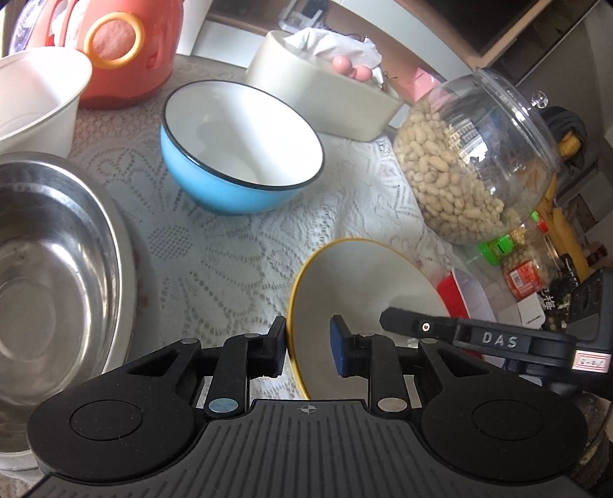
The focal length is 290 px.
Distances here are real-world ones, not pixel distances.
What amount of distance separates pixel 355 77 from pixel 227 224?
0.264 meters

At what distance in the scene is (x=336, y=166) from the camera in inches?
15.01

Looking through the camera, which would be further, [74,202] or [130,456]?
[74,202]

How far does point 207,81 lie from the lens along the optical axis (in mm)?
214

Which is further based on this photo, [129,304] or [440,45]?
[440,45]

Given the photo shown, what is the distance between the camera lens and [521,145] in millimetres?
307

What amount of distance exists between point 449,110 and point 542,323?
47.7cm

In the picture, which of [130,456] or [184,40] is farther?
[184,40]

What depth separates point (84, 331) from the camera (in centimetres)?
13.4

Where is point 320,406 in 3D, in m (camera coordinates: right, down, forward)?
(0.003, 0.036, 0.060)

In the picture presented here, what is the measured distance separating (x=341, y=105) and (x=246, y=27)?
1.217 m

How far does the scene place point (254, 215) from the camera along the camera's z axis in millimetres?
264

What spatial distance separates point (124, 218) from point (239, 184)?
4.12 inches

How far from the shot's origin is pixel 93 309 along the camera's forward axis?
0.142 m

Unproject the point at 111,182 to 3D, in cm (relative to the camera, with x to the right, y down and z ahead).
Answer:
(-16.8, -6.1, 19.9)

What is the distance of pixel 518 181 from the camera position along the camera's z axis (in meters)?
0.330

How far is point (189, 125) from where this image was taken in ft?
0.712

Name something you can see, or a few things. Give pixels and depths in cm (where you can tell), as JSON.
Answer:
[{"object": "steel bowl", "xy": [58, 268]}, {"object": "yellow-rimmed plate", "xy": [364, 284], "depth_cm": 20.7}, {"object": "peanut jar", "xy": [475, 161], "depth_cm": 34.4}, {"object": "blue bowl", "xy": [241, 153], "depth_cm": 28.2}]
